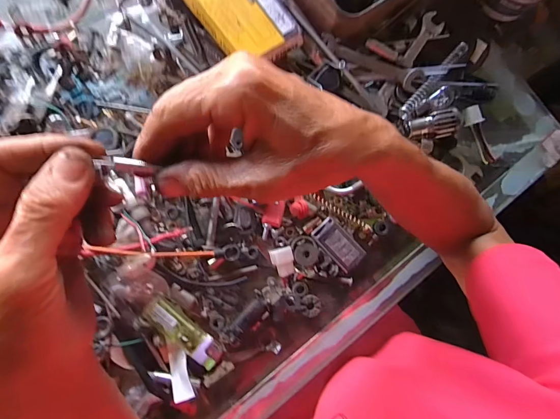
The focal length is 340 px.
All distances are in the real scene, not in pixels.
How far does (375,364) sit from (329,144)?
268mm

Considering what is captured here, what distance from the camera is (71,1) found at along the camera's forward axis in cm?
35.0

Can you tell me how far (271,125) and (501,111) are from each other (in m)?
0.41

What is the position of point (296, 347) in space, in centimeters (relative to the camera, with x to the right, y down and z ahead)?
(1.7, 14.7, 35.9)

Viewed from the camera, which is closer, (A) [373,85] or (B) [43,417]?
(B) [43,417]

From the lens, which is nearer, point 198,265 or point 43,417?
point 43,417

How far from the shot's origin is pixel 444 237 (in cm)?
30.8

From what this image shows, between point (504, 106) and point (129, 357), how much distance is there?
1.673ft

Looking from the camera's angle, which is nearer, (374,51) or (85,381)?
(85,381)

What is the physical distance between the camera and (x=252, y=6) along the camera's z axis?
318mm

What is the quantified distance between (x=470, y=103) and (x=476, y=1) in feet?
0.44

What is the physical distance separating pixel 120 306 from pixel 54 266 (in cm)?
18.5

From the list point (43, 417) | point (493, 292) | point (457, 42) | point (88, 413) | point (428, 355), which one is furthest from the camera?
point (457, 42)

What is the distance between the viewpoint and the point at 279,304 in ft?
1.10

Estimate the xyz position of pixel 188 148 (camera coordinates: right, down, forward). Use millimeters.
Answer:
(-53, -35, 194)

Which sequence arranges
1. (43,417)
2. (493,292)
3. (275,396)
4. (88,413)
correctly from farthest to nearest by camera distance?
(275,396)
(493,292)
(88,413)
(43,417)

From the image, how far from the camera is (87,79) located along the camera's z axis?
1.120 ft

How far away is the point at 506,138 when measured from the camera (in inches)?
16.56

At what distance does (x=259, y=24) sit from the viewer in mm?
317

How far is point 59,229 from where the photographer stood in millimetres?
146

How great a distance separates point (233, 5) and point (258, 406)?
39.2 cm

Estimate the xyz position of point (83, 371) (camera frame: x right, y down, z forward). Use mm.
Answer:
(-106, 88, 181)

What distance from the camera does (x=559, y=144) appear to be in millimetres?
406
